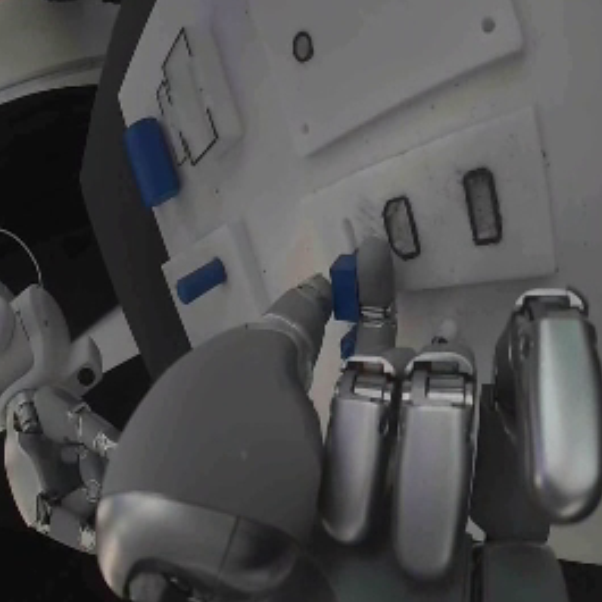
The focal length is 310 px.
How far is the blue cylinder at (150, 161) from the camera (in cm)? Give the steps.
Actual size ≈ 5.8 cm
Edges: (137, 124), (165, 200)
Size in the image = √((165 − 137)² + (200 − 124)²) = 81 px
Depth = focal length × actual size ÷ size in the image = 310 × 5.8 ÷ 81 = 22.2 cm
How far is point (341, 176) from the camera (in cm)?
14.6
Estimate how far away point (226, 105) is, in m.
0.168
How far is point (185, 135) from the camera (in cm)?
19.1
